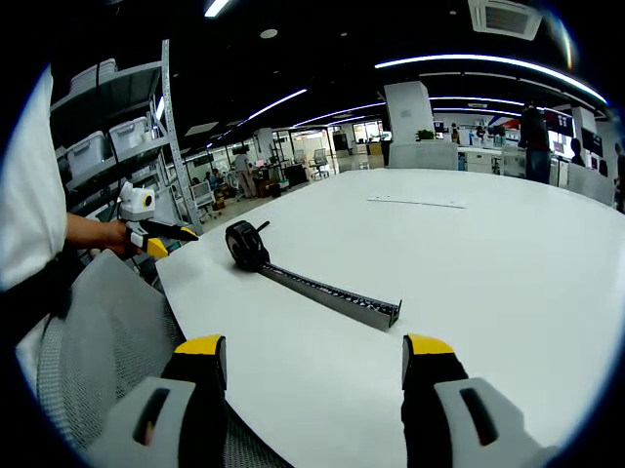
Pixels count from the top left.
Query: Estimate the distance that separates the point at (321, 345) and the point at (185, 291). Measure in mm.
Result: about 304 millimetres
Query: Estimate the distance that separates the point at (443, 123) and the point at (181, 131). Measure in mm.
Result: about 7351 millimetres
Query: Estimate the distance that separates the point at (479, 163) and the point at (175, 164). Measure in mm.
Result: about 3586 millimetres
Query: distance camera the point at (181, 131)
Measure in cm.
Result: about 388.6 centimetres
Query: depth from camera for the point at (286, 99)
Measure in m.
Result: about 4.361 metres
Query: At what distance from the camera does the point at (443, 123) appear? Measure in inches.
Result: about 180.0 inches
